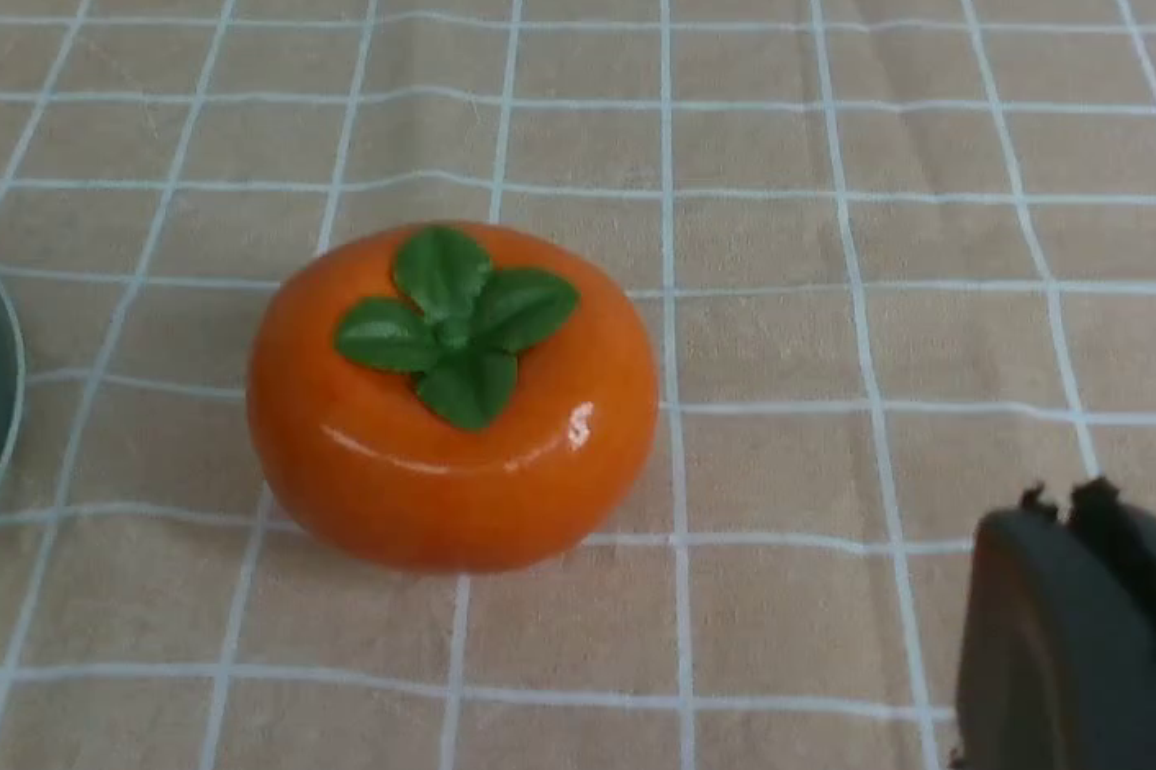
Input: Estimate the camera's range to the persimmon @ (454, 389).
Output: 11.9 inches
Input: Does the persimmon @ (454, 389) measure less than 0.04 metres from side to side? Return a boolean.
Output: false
